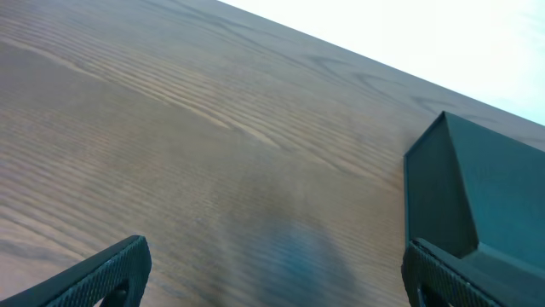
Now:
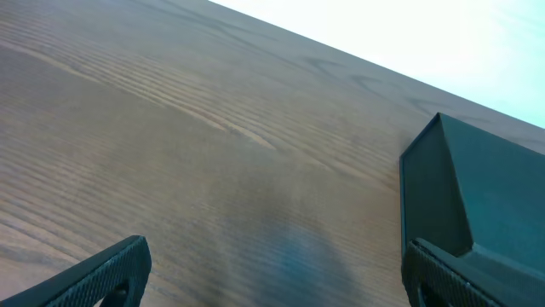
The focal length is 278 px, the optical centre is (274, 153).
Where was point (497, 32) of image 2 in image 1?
[504, 30]
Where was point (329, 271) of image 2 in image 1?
[332, 270]
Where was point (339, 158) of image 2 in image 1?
[343, 156]
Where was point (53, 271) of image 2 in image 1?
[59, 267]
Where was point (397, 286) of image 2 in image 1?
[400, 286]
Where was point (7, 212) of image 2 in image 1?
[13, 209]
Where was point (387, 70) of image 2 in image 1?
[391, 68]
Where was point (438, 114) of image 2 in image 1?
[444, 113]
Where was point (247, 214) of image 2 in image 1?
[250, 212]
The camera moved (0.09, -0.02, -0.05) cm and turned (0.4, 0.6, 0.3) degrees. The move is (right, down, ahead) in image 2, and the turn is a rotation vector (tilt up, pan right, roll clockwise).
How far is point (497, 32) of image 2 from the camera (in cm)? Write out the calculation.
In image 1: (504, 30)
Lens distortion: small
Without the rotation = (504, 30) rotated by (-0.4, -0.6, -0.3) degrees = (498, 32)
Parallax in x = 498 - 497 = 1 px, too small to triangulate
Depth by eye ≈ 51.7 cm
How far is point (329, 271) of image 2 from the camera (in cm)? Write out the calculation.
In image 1: (332, 270)
Lens distortion: small
Without the rotation = (332, 270) rotated by (-0.4, -0.6, -0.3) degrees = (330, 272)
Parallax in x = 330 - 329 = 1 px, too small to triangulate
Depth by eye ≈ 24.1 cm
